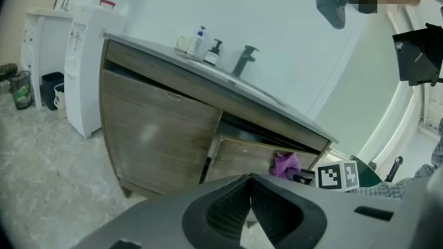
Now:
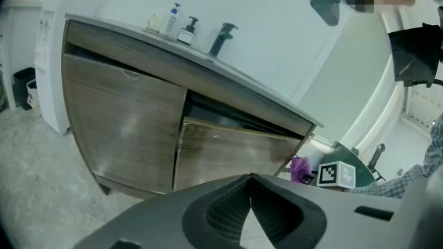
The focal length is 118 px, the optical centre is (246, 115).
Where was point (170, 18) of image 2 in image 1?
[196, 40]
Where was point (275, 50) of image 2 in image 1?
[292, 69]
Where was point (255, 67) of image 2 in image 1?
[274, 85]
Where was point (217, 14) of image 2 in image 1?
[239, 36]
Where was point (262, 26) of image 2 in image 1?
[280, 47]
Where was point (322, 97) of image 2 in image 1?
[338, 111]
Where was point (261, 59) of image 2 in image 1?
[279, 78]
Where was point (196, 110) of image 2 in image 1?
[227, 128]
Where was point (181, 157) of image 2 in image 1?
[213, 168]
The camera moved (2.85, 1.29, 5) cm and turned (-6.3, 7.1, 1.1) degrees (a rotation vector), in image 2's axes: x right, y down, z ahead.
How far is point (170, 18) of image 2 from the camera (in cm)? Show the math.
In image 1: (196, 40)
Lens distortion: too large to triangulate
Depth ≈ 41.9 cm
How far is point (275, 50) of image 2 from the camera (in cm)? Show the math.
In image 1: (292, 69)
Lens distortion: too large to triangulate
Depth ≈ 66.5 cm
